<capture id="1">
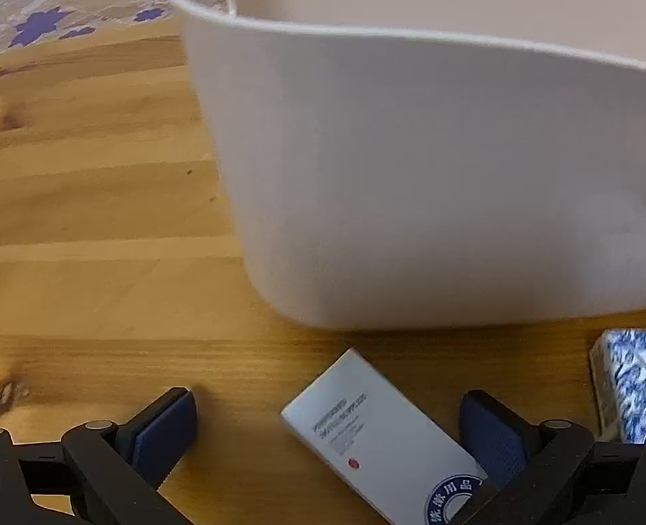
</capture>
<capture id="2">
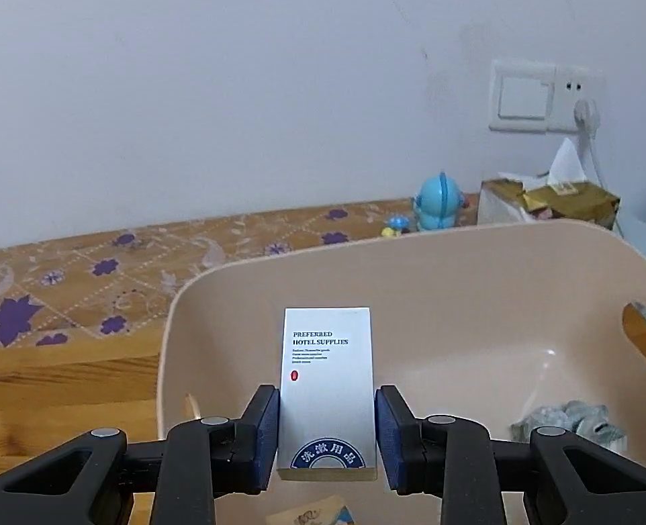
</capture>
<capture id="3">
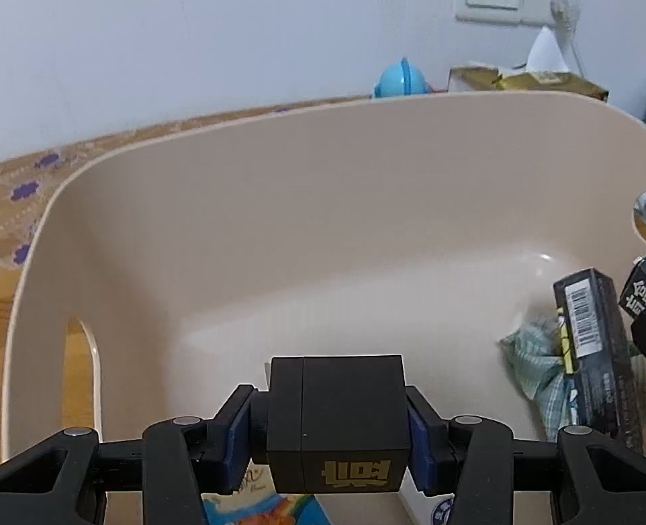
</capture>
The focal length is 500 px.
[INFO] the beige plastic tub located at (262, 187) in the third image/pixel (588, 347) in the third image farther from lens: the beige plastic tub located at (262, 187) in the third image
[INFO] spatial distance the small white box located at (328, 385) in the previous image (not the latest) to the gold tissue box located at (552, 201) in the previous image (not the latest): 15.8 inches
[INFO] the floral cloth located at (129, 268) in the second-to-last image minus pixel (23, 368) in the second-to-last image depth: 4.9 inches
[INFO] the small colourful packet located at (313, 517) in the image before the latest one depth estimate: 9.8 inches
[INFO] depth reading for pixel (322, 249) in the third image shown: 10.7 inches
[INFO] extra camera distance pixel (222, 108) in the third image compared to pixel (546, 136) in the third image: 9.2 inches
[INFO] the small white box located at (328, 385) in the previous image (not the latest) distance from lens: 5.7 inches
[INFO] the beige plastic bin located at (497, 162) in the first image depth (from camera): 3.8 inches
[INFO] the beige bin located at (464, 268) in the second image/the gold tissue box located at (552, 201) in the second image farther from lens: the gold tissue box
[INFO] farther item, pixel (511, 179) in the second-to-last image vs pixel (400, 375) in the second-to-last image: pixel (511, 179) in the second-to-last image
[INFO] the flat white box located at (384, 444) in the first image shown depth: 5.8 inches
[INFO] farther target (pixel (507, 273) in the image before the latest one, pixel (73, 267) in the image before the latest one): pixel (73, 267) in the image before the latest one
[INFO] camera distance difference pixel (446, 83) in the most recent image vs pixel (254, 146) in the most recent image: 12.5 inches
